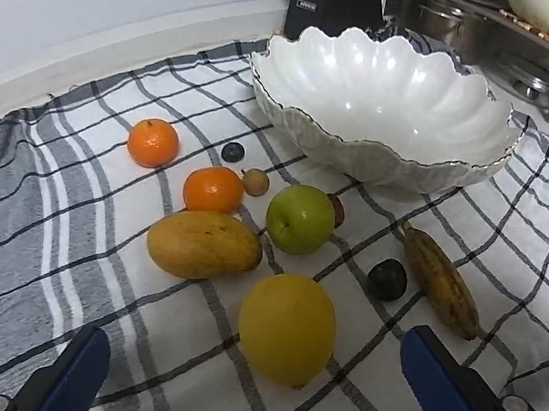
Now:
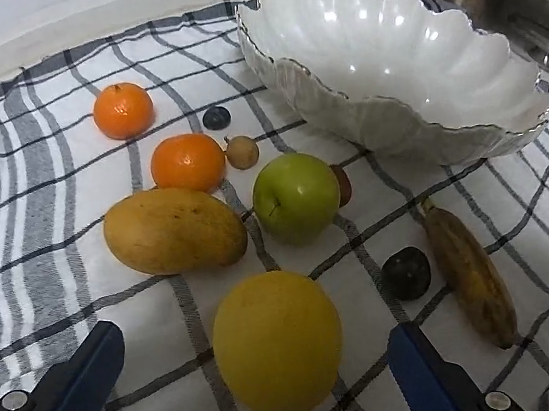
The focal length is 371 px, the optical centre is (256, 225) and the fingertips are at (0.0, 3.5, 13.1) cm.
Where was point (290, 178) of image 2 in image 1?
[296, 206]
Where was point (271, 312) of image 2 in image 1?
[284, 304]
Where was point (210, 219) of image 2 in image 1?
[234, 235]
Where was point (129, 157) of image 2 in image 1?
[158, 183]
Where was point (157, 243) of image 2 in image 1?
[192, 253]
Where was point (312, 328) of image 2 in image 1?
[314, 318]
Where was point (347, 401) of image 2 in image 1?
[340, 377]
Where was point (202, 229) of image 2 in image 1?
[228, 243]
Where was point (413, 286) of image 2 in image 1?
[393, 290]
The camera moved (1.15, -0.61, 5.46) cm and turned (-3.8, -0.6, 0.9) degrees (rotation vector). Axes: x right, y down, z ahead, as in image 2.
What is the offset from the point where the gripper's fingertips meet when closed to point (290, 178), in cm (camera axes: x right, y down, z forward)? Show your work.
Same point in image 1: (296, 206)
Lens distortion: small
Without the rotation = (296, 206) rotated by (3.8, 0.6, -0.9) degrees = (300, 181)
Disparity in x = 300 - 290 = 10 px
Pixels from centre = 300 - 256 = 44 px
Depth = (focal length * move right - pixels from centre * move ahead) / disparity = (371 * 1.15 - 44 * 5.46) / 10 = (426.65 - 240.24) / 10 = 186.41 / 10 = 18.6 cm
Right of the camera = (x - centre x) * depth / focal length = (290 - 256) * 18.6 / 371 = 1.7 cm
Down from the camera = (y - centre y) * depth / focal length = (178 - 225) * 18.6 / 371 = -2.4 cm
Offset = (right, down, depth) - fingertips = (1.7, -2.4, 18.6) - (0.0, 3.5, 13.1) = (1.7, -5.9, 5.5) cm
Is that point where the fingertips would close? no
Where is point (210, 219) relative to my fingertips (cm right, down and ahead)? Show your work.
Same point in image 1: (234, 235)
Lens distortion: small
Without the rotation = (234, 235) rotated by (3.8, 0.6, -0.9) degrees = (238, 211)
Disparity in x = 238 - 210 = 28 px
Pixels from centre = 238 - 256 = -18 px
Depth = (focal length * move right - pixels from centre * move ahead) / disparity = (371 * 1.15 - (-18) * 5.46) / 28 = (426.65 - (-98.28)) / 28 = 524.93 / 28 = 18.7 cm
Right of the camera = (x - centre x) * depth / focal length = (210 - 256) * 18.7 / 371 = -2.3 cm
Down from the camera = (y - centre y) * depth / focal length = (219 - 225) * 18.7 / 371 = -0.3 cm
Offset = (right, down, depth) - fingertips = (-2.3, -0.3, 18.7) - (0.0, 3.5, 13.1) = (-2.3, -3.8, 5.6) cm
Is that point where the fingertips would close? no
